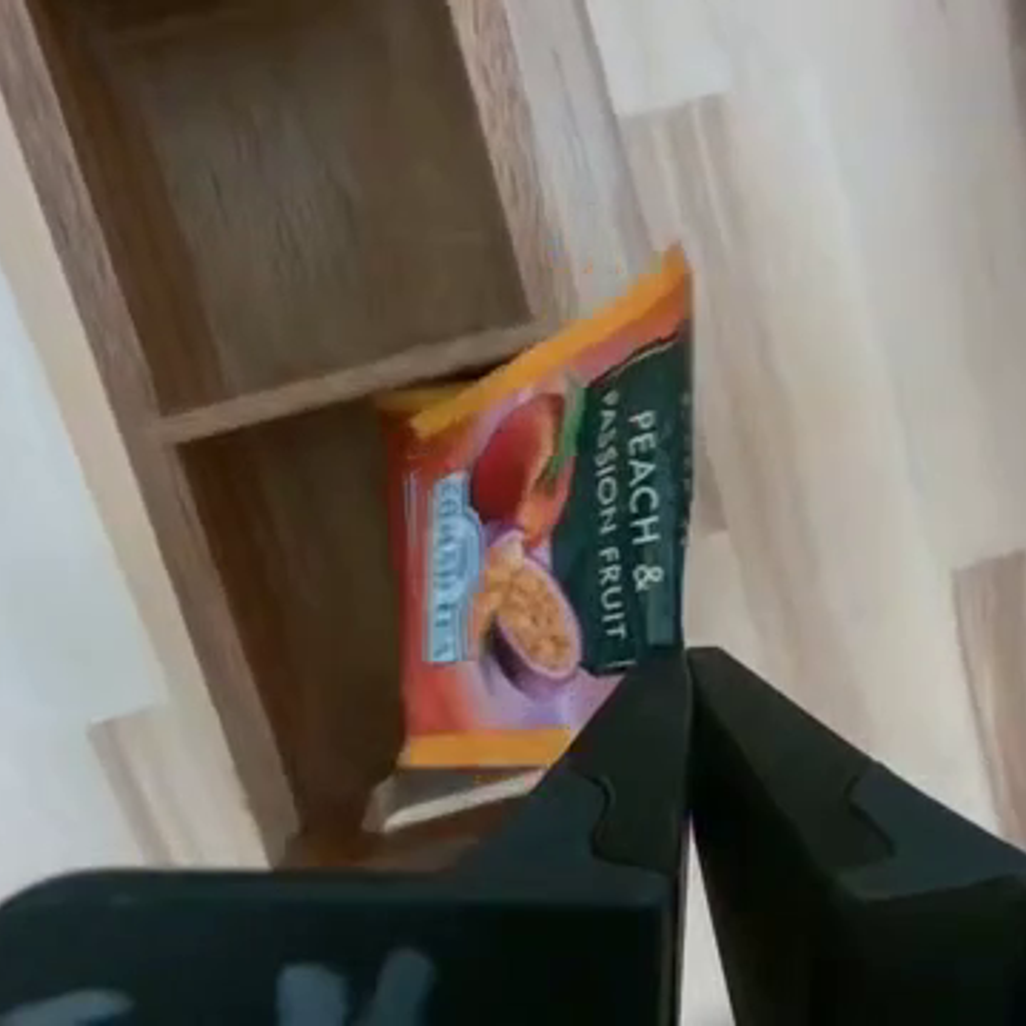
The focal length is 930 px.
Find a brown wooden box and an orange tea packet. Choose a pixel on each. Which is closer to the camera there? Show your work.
Brown wooden box: at (329, 166), depth ≈ 18.6 cm
Orange tea packet: at (545, 451), depth ≈ 14.0 cm
Compare the depths: 14.0 < 18.6
Answer: orange tea packet
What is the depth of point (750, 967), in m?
0.078
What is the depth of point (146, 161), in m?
0.182
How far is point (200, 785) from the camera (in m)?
0.211
